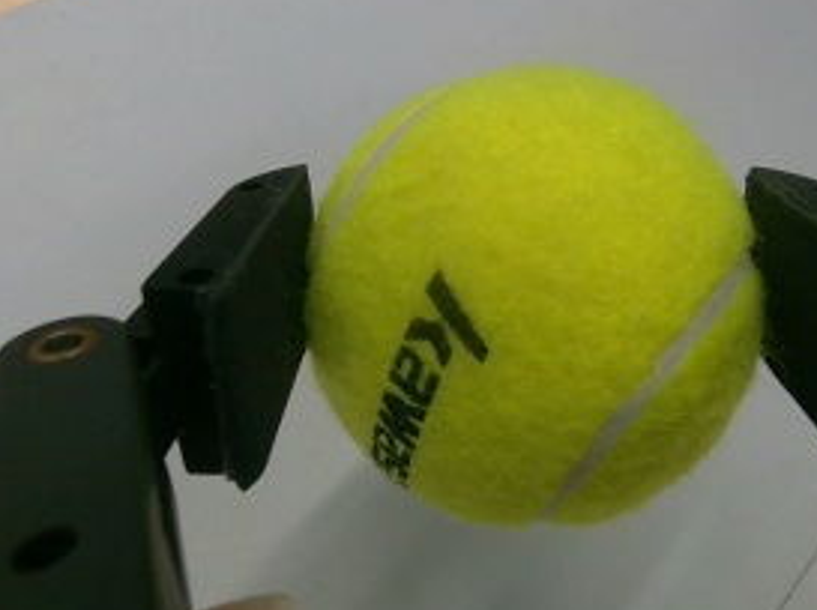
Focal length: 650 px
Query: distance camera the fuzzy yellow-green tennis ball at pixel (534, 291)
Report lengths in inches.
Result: It's about 2.4 inches away.
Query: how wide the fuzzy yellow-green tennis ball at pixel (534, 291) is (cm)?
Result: Just about 5.3 centimetres.
